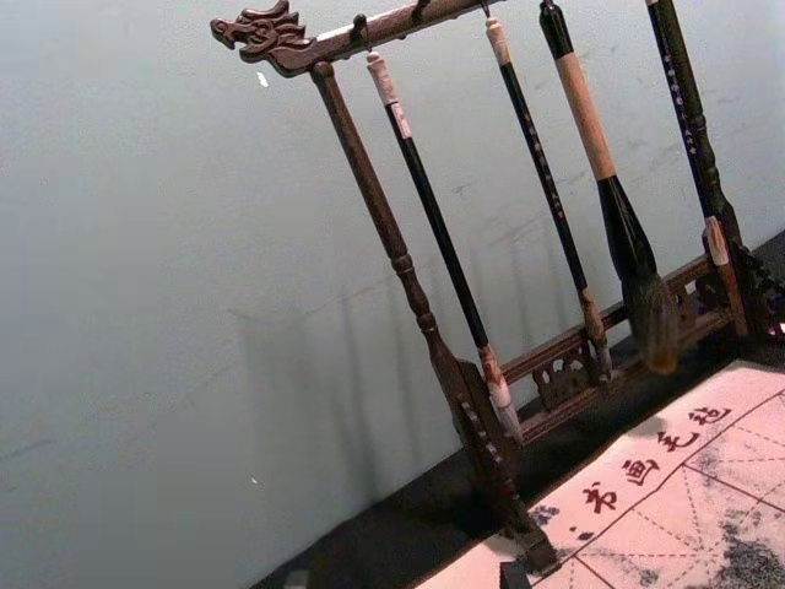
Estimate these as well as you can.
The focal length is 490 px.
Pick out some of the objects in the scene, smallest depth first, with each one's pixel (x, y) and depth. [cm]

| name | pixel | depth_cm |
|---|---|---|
| white calligraphy felt mat | [692, 496] | 22.5 |
| calligraphy brush | [498, 389] | 27.4 |
| calligraphy brush | [649, 302] | 27.4 |
| calligraphy brush | [594, 325] | 28.9 |
| wooden brush stand | [563, 371] | 29.1 |
| calligraphy brush | [720, 219] | 30.2 |

